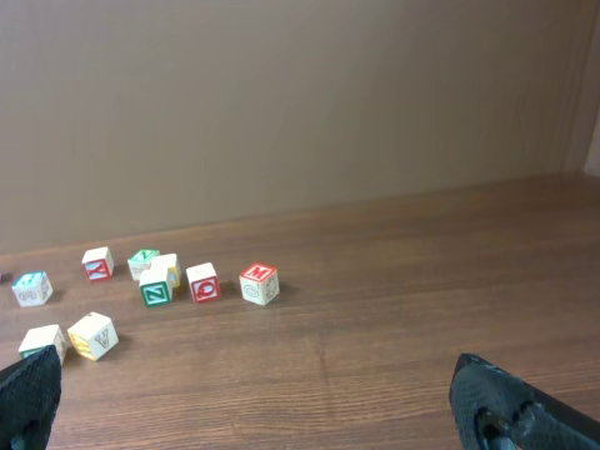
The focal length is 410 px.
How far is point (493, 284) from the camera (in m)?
0.400
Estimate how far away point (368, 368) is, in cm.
32.8
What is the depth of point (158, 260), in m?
0.481
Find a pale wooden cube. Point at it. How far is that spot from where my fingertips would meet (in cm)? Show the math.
Where the fingertips would meet: at (255, 372), depth ~ 9.5 cm
Pale wooden cube: at (91, 333), depth ~ 37.6 cm
Forward = object depth - fingertip depth = 37.6 - 9.5 = 28.1 cm
Right of the fingertips ~ -15.3 cm
Down from the fingertips ~ 6.7 cm
Straight-line distance = sqrt(forward**2 + right**2 + down**2) = sqrt(28.1**2 + (-15.3)**2 + 6.7**2) = 32.7 cm
